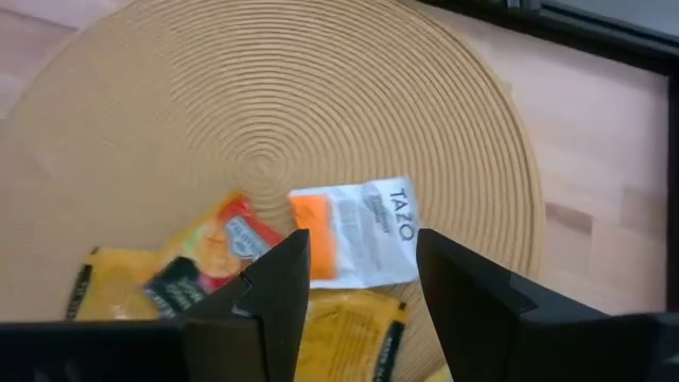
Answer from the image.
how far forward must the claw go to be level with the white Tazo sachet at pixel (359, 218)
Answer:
10.4 centimeters
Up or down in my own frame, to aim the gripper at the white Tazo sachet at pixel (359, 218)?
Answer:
down
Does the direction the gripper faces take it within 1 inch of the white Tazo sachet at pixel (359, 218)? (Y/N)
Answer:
N
